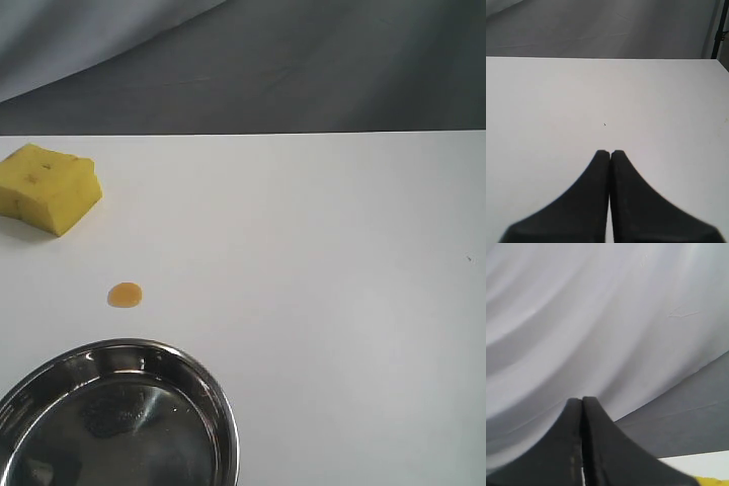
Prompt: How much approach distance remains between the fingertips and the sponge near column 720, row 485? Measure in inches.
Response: approx. 8 inches

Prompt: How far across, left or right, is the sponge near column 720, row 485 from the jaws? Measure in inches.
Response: right 9 inches

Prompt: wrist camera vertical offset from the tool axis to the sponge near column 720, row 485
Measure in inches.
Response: down 10 inches

